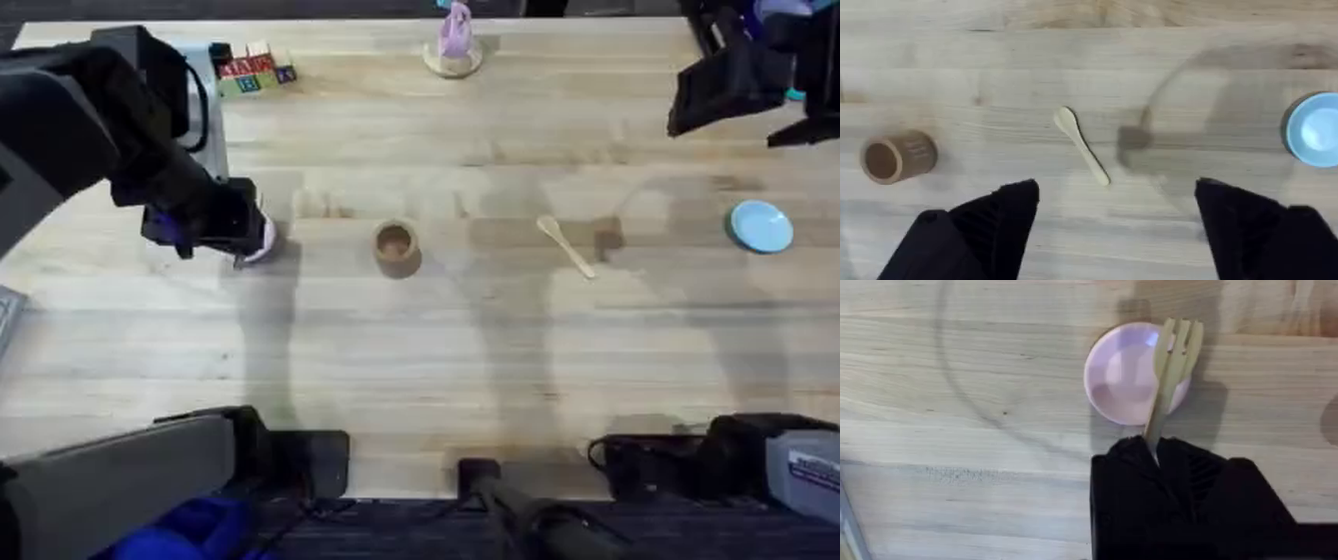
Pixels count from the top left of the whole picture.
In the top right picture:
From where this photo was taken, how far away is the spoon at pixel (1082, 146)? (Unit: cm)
approximately 42.0 cm
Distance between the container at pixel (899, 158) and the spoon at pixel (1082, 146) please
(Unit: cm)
approximately 21.5 cm
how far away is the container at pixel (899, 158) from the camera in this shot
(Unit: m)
approximately 0.404 m
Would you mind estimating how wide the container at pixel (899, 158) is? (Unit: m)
approximately 0.055 m
